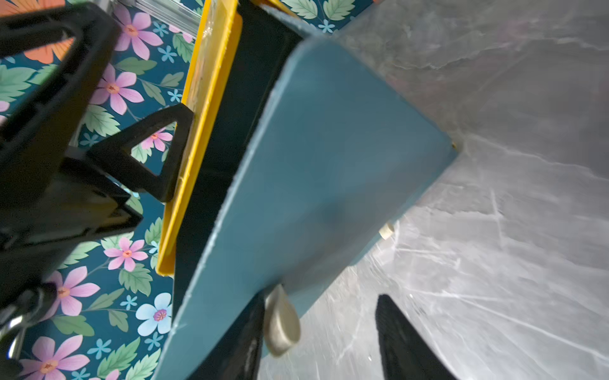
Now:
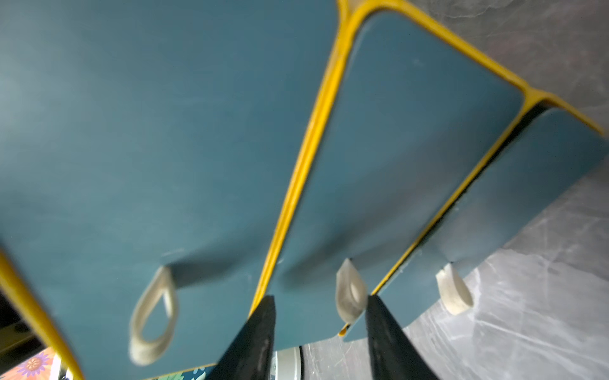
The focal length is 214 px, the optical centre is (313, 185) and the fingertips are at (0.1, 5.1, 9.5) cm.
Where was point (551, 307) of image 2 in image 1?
[429, 232]
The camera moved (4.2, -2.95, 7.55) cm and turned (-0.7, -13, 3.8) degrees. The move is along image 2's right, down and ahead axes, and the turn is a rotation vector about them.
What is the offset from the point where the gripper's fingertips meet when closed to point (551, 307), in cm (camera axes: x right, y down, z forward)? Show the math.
In image 1: (429, 232)
Lens distortion: small
Corrected for the turn = (429, 232) rotated by (0.7, 13, -3.8) degrees = (505, 226)
Shift in y = 226 - 307 = -81 px
Pixels from centre = 226 - 185 = 41 px
Depth = (focal length * move down - pixels from centre * move ahead) / shift = (214 * (-2.95) - 41 * 7.55) / (-81) = (-631.3 - 309.55) / (-81) = -940.85 / (-81) = 11.6 cm
Right of the camera ~ 12.9 cm
Down from the camera ~ 6.3 cm
From the fingertips = (right, down, depth) - fingertips = (12.9, 6.3, 11.6) - (0.1, 5.1, 9.5) = (12.8, 1.2, 2.1) cm
Would the fingertips close on that exact spot? no
